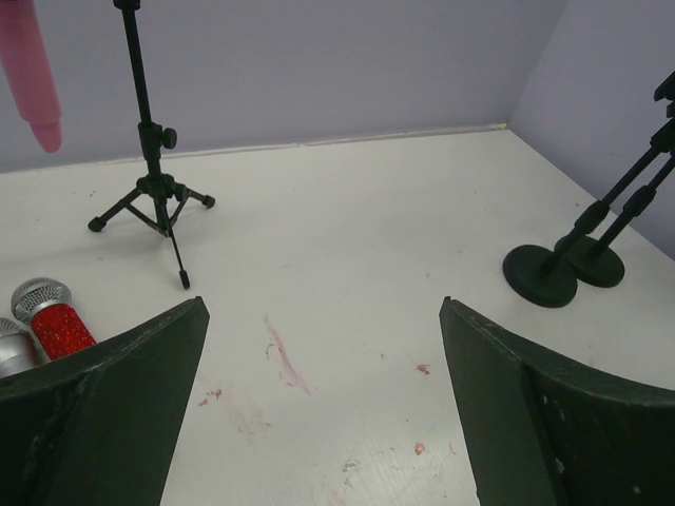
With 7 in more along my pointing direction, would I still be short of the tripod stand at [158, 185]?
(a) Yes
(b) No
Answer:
a
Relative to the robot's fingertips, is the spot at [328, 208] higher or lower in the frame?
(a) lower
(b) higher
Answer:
b
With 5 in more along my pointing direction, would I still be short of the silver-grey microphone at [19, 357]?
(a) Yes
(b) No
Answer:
b
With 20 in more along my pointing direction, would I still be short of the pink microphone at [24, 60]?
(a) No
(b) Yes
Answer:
a
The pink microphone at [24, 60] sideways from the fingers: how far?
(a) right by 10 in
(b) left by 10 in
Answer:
b
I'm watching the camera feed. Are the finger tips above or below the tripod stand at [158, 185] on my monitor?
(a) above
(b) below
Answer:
b
